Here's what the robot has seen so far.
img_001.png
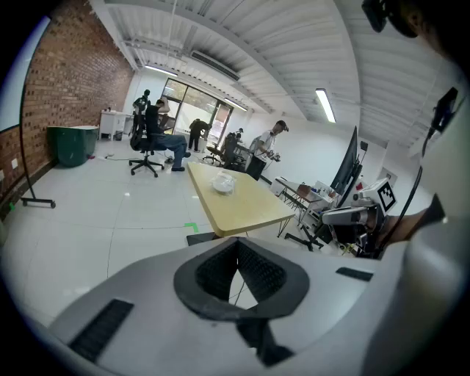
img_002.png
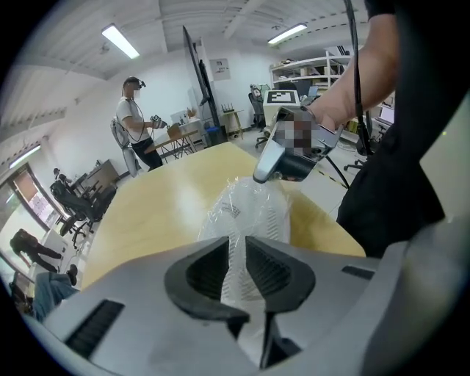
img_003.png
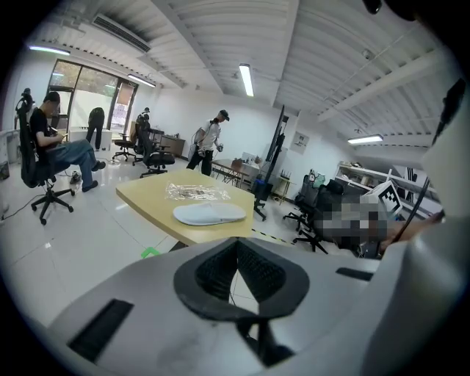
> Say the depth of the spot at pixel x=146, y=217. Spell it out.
Thirty-two centimetres
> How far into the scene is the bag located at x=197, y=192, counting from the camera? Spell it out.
Fifty-nine centimetres
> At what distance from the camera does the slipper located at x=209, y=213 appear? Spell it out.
Forty centimetres
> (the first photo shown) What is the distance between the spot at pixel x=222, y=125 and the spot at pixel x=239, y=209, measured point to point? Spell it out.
Five hundred eighty-nine centimetres
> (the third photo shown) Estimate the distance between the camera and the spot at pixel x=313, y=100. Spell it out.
Two hundred twenty centimetres
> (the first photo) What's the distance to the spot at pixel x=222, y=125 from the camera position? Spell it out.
Five hundred thirty-nine centimetres
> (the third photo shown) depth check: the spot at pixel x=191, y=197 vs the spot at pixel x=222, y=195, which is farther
The spot at pixel x=222, y=195
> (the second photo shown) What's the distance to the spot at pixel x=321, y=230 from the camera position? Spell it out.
Fifteen centimetres
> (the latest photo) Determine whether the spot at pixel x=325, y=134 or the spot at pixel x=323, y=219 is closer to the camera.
The spot at pixel x=323, y=219
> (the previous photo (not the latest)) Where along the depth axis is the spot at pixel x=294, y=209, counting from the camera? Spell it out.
Nineteen centimetres
